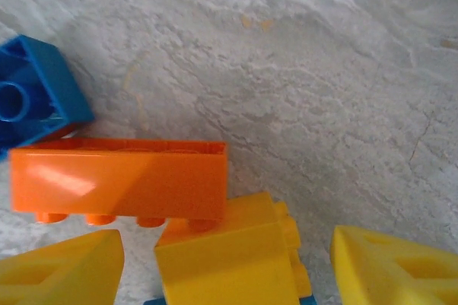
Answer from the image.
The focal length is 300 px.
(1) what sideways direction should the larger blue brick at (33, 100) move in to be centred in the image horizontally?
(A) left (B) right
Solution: B
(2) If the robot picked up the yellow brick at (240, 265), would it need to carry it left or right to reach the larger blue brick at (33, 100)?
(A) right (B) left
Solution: B
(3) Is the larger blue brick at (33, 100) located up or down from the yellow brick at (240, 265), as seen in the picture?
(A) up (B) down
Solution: A
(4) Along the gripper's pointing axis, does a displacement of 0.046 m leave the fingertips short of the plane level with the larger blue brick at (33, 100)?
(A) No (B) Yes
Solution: A
